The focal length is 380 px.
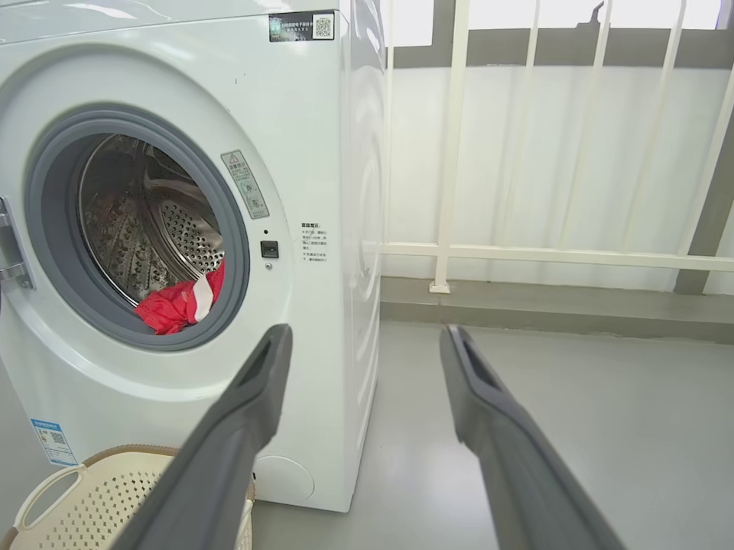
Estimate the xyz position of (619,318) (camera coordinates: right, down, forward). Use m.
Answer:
(0.854, 0.147, 1.273)

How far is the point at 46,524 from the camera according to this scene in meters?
0.475

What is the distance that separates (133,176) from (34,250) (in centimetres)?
36.5

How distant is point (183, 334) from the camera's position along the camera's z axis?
0.552 meters

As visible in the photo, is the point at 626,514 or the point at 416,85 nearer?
the point at 626,514

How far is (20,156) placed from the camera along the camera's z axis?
0.498m

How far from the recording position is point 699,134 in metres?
1.245

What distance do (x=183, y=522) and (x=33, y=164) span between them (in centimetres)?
65.0

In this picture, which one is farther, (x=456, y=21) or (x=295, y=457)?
(x=456, y=21)

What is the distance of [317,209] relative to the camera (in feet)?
1.467

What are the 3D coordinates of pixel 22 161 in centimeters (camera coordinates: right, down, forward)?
(-48.0, -15.9, 50.0)

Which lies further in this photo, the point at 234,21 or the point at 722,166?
the point at 722,166

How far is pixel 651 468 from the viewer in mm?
747

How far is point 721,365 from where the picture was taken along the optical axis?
111.5 cm

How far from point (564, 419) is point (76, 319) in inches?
41.06

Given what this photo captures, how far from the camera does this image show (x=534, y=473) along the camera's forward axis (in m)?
0.062

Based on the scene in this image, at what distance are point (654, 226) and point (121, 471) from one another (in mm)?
1710

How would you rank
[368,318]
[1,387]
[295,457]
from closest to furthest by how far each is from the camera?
[295,457] → [368,318] → [1,387]

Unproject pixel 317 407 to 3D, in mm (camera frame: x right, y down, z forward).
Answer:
(-75, 198, 542)

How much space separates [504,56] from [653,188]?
2.238 ft

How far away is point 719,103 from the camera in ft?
3.943

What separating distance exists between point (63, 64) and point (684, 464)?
49.92 inches

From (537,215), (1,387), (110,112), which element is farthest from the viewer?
(537,215)
